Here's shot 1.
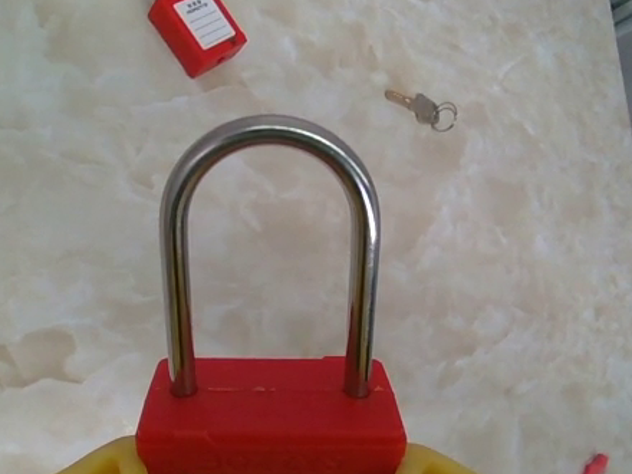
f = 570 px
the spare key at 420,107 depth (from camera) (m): 0.455
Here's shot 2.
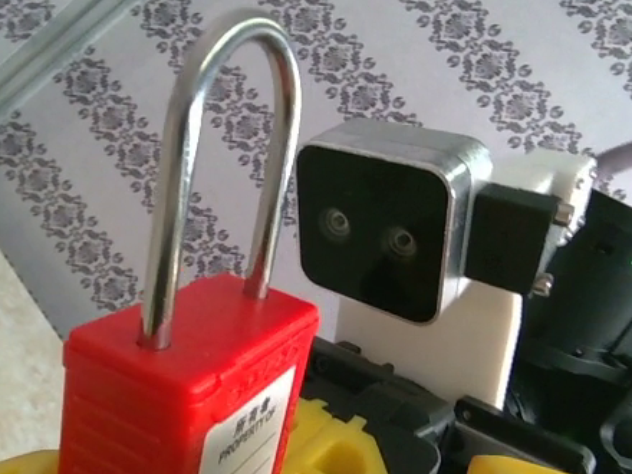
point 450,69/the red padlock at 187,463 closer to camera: red padlock at 187,463
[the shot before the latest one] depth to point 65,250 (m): 0.273
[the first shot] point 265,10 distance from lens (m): 0.388
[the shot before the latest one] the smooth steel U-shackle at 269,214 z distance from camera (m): 0.349
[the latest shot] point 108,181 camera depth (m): 0.729
